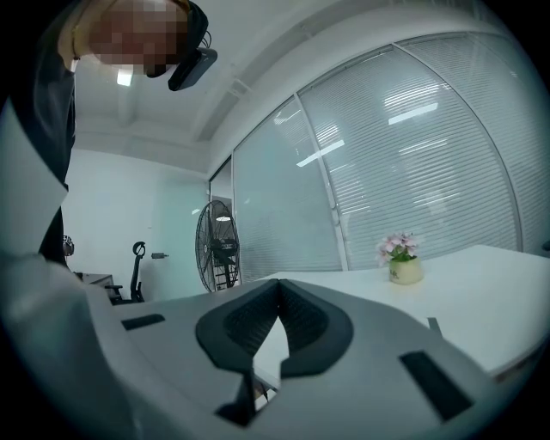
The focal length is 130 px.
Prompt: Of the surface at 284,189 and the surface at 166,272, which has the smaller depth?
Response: The nearer one is the surface at 284,189.

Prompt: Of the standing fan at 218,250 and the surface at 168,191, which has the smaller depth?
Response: The nearer one is the standing fan at 218,250.

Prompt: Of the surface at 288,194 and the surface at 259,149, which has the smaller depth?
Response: The nearer one is the surface at 288,194.

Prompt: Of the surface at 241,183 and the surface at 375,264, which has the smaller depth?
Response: The nearer one is the surface at 375,264.

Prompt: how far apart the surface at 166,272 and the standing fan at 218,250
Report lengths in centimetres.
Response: It's about 122.9 cm.

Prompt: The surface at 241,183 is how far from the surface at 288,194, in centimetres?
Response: Close to 70.0 cm.

